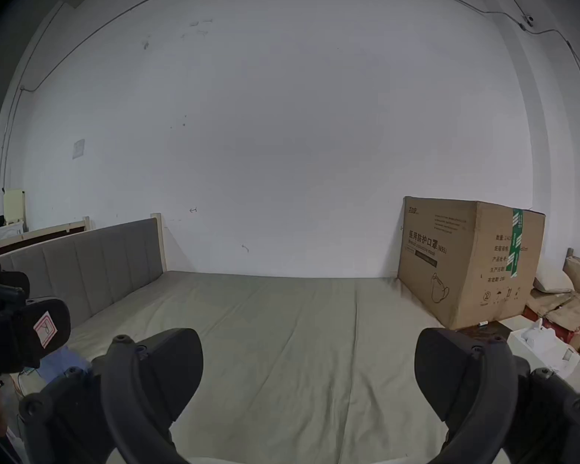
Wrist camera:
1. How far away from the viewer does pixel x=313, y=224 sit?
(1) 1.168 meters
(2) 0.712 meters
1
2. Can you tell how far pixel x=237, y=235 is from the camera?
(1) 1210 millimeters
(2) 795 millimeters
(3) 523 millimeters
1
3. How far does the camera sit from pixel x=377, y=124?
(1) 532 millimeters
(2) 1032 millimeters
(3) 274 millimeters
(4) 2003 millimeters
2
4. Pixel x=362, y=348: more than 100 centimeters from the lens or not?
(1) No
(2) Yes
1
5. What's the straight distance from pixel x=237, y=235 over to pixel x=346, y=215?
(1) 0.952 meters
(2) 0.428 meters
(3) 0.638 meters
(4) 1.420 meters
3
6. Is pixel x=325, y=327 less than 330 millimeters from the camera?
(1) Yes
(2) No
2
